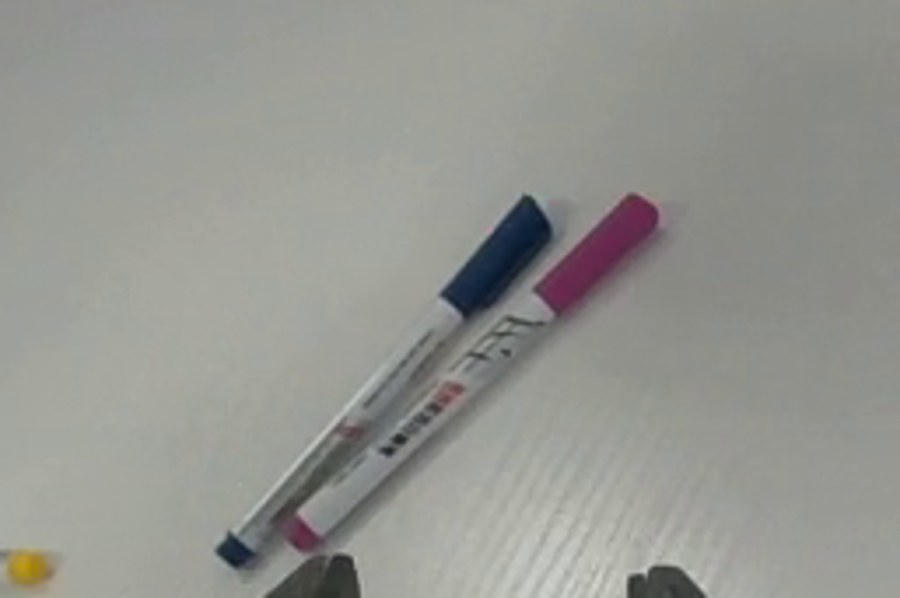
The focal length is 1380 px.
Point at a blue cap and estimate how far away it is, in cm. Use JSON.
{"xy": [509, 246], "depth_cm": 41.0}
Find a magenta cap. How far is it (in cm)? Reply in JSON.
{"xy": [635, 218], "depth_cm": 39.6}
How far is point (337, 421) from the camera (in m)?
0.407
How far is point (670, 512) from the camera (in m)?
0.350
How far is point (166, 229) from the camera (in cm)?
49.9
